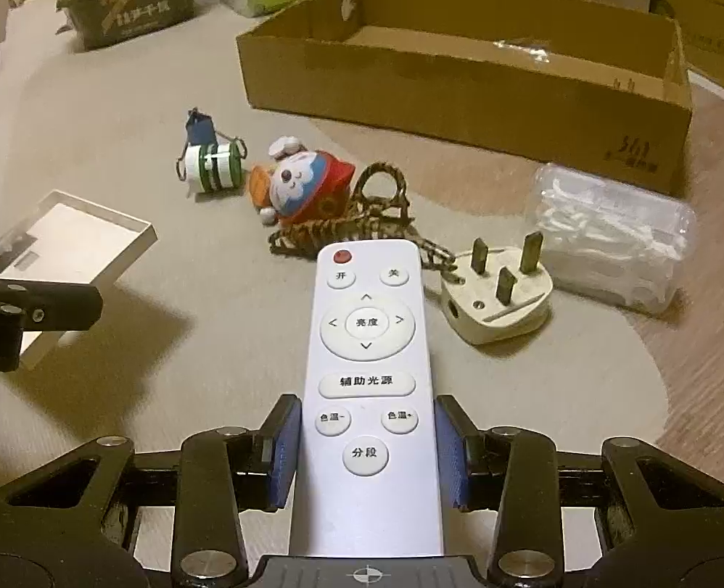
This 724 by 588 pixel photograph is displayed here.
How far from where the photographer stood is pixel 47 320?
0.556 ft

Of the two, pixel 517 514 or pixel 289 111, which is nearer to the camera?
pixel 517 514

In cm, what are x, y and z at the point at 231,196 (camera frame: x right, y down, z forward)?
(-8.5, -6.4, 34.4)

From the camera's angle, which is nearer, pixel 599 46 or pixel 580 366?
pixel 580 366

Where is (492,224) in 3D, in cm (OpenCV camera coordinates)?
(7.6, -4.0, 30.6)

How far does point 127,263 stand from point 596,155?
0.938ft

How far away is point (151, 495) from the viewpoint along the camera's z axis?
87 mm

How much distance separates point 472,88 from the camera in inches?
13.00

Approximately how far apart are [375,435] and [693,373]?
18.2 cm

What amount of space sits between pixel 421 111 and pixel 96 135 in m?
0.287

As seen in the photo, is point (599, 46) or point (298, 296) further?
point (599, 46)

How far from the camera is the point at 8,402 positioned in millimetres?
237

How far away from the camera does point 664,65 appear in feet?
1.408

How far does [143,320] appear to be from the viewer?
272 mm

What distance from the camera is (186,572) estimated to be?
56mm

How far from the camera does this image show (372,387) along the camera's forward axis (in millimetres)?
141

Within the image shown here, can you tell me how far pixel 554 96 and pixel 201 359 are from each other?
25.7 centimetres

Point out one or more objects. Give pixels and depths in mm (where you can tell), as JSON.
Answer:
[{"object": "white remote", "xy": [365, 393], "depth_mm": 139}, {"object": "clear plastic packet", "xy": [611, 228]}, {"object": "grey mat", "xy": [92, 154], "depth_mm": 407}, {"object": "cardboard box", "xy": [461, 81], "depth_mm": 330}, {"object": "white wall plug", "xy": [499, 295], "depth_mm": 239}]
